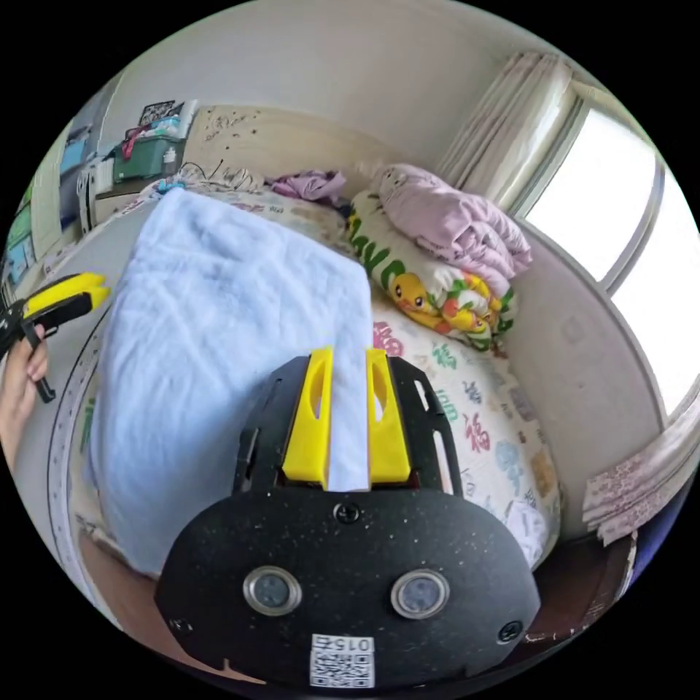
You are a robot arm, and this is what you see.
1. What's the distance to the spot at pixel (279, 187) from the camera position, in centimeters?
118.0cm.
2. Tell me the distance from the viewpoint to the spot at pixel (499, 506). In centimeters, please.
38.7cm.
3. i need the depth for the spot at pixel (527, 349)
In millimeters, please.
794mm.
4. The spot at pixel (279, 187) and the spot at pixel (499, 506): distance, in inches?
81.8in.
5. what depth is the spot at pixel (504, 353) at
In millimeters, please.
921mm.
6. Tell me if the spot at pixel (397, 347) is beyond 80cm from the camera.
No.
